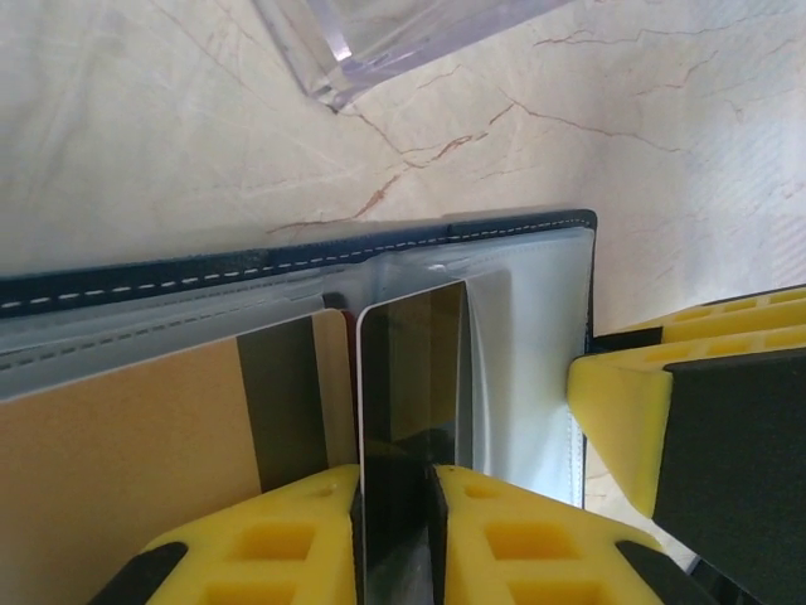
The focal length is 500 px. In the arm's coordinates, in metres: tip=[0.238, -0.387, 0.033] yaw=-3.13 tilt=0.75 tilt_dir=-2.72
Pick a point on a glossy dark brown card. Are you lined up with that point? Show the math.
Glossy dark brown card: pixel (413, 366)
Going straight down, the gripper lands at: (400, 491)
Error right in the image: about 0.003 m
Error up in the image: about 0.024 m
Image right, in the arm's axes = (cos(yaw), sin(yaw)) = (cos(-3.13), sin(-3.13)) = (-1.000, -0.012)
Image up, in the arm's axes = (-sin(yaw), cos(yaw)) = (0.012, -1.000)
Move = error right * image right + error up * image up = 0.003 * (-1.000, -0.012) + 0.024 * (0.012, -1.000) = (-0.003, -0.024) m
Goal = tip + move = (0.238, -0.387) + (-0.003, -0.024) = (0.235, -0.411) m
Distance to move = sqrt((-0.003)^2 + (-0.024)^2) = 0.024 m
Lined up (within 0.02 m)? 0.024 >= 0.02, so no
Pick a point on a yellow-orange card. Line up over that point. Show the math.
Yellow-orange card: pixel (126, 454)
Going straight down, the gripper lands at: (400, 491)
Error right in the image: about -0.045 m
Error up in the image: about 0.022 m
Image right, in the arm's axes = (cos(yaw), sin(yaw)) = (cos(-3.13), sin(-3.13)) = (-1.000, -0.012)
Image up, in the arm's axes = (-sin(yaw), cos(yaw)) = (0.012, -1.000)
Move = error right * image right + error up * image up = -0.045 * (-1.000, -0.012) + 0.022 * (0.012, -1.000) = (0.045, -0.021) m
Goal = tip + move = (0.238, -0.387) + (0.045, -0.021) = (0.283, -0.408) m
Distance to move = sqrt(0.045^2 + (-0.021)^2) = 0.050 m
Already lined up (within 0.02 m)? 0.050 >= 0.02, so no
